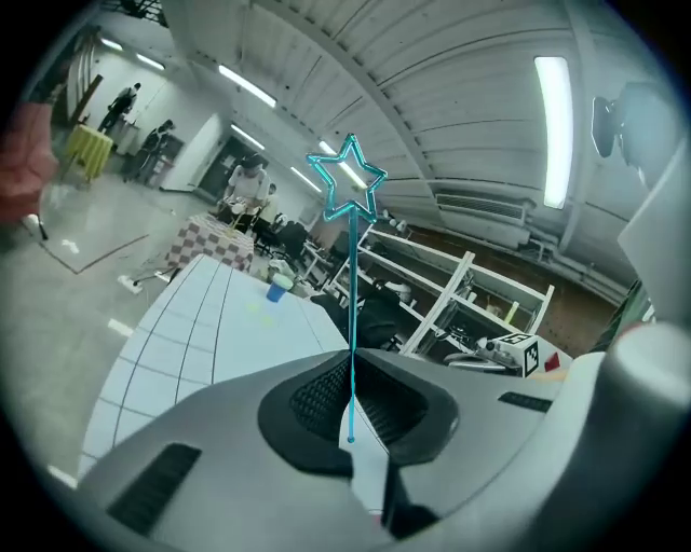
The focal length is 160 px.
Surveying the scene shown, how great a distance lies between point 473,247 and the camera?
233.8cm

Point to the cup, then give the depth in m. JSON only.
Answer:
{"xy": [279, 286], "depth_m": 0.546}

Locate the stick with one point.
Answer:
(351, 314)

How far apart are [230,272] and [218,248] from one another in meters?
0.896

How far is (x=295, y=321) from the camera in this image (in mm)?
546

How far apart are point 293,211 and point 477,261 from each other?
209.33 inches

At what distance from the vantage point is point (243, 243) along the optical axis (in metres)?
1.428

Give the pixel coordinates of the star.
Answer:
[348, 184]

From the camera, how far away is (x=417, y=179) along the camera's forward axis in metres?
2.478

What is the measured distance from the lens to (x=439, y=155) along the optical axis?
1.733 m

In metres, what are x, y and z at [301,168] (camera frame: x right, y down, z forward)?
(-1.463, -3.334, 4.609)

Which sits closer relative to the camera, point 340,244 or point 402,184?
point 402,184

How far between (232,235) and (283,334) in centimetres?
142.2

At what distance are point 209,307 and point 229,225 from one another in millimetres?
1713

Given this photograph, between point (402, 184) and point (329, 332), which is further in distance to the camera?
point (402, 184)

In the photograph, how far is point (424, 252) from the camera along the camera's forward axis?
241.0cm

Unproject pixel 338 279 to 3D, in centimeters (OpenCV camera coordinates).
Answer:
(-18.8, 13.9, 332.2)

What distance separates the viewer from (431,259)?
2470mm

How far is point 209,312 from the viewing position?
0.310 metres

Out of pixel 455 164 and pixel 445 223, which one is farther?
pixel 445 223
